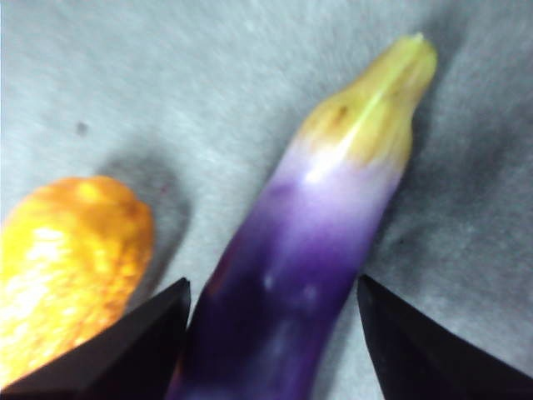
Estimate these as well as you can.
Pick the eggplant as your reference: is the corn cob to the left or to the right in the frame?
left
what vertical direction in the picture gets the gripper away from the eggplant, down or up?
down
